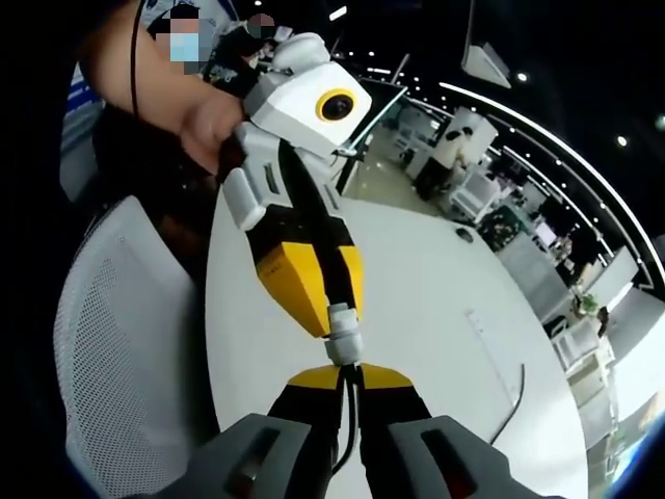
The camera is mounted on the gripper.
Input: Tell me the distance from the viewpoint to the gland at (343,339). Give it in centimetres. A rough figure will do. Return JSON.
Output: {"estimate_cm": 10}
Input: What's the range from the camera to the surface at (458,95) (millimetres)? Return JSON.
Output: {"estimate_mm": 3589}
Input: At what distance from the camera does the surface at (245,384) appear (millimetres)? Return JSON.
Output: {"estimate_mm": 225}
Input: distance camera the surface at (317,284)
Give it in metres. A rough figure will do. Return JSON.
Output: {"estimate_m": 0.11}
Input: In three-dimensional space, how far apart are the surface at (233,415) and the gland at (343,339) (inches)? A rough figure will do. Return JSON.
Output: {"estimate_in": 8}
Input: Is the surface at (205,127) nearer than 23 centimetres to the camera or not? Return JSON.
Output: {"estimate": true}
